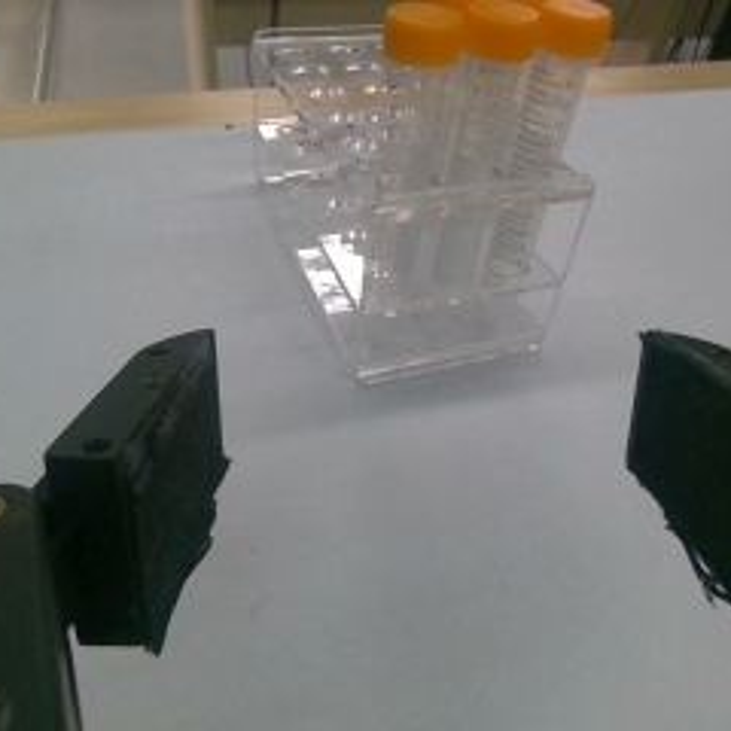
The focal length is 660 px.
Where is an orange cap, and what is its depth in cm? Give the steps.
Pixel: (427, 53)
Edge pixels: (385, 35), (461, 35)
Apparent size = 461 − 385 = 76 px
Actual size ≈ 2.0 cm
Distance from the camera = focal length × actual size / apparent size = 660 × 2.0 / 76 = 17.4 cm
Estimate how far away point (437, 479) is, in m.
0.21
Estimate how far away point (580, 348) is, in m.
0.27
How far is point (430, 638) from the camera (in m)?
0.18
